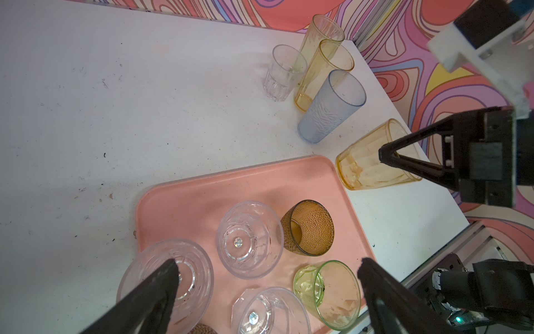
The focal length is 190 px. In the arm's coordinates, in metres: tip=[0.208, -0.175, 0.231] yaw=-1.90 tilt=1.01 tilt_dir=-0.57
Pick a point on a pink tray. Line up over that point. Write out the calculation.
Pink tray: pixel (182, 209)
Where the gripper would land: (213, 273)
Gap right in the picture ≈ -0.058 m
Gap up in the picture ≈ 0.084 m
Picture right, in the arm's axes = (cos(yaw), sin(yaw)) = (cos(-1.90), sin(-1.90)) = (-0.323, -0.946)
Picture up, in the arm's axes = (-sin(yaw), cos(yaw)) = (0.946, -0.323)
Move = gap right * picture right + gap up * picture up = -0.058 * (-0.323, -0.946) + 0.084 * (0.946, -0.323) = (0.098, 0.028) m
Target = tip + move = (0.208, -0.175) + (0.098, 0.028) = (0.306, -0.147) m
Distance to move = sqrt(0.098^2 + 0.028^2) = 0.102 m
Lined up to begin with (within 0.02 m)? 0.102 >= 0.02, so no
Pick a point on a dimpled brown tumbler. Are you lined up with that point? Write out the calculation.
Dimpled brown tumbler: pixel (306, 221)
Where the gripper would land: (213, 273)
Gap right in the picture ≈ 0.148 m
Gap up in the picture ≈ 0.074 m
Picture right, in the arm's axes = (cos(yaw), sin(yaw)) = (cos(-1.90), sin(-1.90)) = (-0.323, -0.946)
Picture up, in the arm's axes = (-sin(yaw), cos(yaw)) = (0.946, -0.323)
Move = gap right * picture right + gap up * picture up = 0.148 * (-0.323, -0.946) + 0.074 * (0.946, -0.323) = (0.022, -0.164) m
Target = tip + move = (0.208, -0.175) + (0.022, -0.164) = (0.230, -0.339) m
Distance to move = sqrt(0.022^2 + (-0.164)^2) = 0.165 m
Lined up (within 0.02 m)? 0.165 >= 0.02, so no
